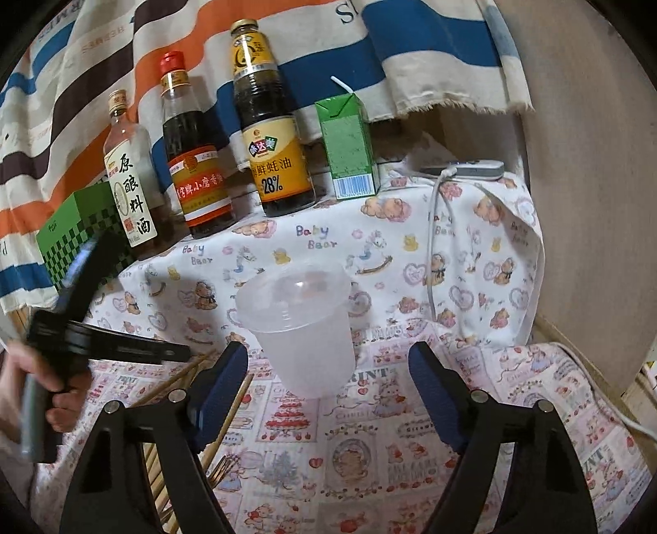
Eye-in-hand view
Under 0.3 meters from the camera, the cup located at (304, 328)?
Yes.
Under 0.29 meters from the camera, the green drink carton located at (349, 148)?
Yes.
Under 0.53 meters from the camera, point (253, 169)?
Yes.
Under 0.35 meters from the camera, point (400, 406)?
Yes.
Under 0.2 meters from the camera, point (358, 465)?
Yes.
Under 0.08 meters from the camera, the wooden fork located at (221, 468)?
No.
